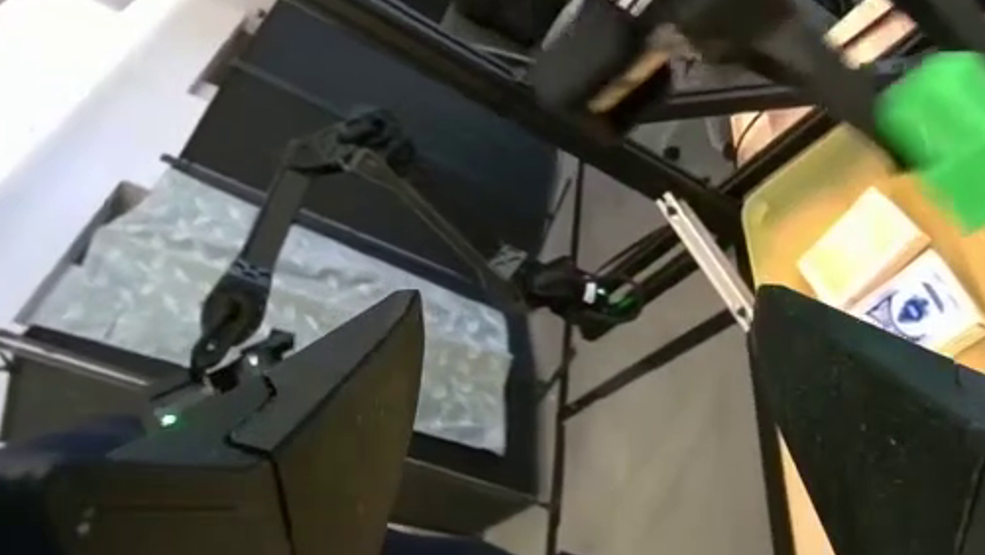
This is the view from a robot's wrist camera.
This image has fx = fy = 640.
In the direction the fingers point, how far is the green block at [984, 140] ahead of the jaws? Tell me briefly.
Around 5.0 cm forward.

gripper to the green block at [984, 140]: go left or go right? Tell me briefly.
The answer is right.

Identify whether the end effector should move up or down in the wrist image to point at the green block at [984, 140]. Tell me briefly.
Up in the wrist-cam view.

